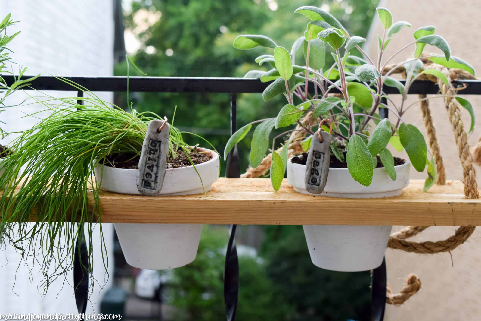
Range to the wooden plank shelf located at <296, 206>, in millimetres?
436 mm.
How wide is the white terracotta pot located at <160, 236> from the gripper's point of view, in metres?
0.11 m.
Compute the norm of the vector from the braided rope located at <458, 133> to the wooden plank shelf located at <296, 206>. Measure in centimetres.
17 cm.
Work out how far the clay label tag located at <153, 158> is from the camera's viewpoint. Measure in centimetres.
42 cm.
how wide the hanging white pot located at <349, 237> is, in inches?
4 in.
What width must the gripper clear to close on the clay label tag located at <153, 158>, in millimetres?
22 mm.
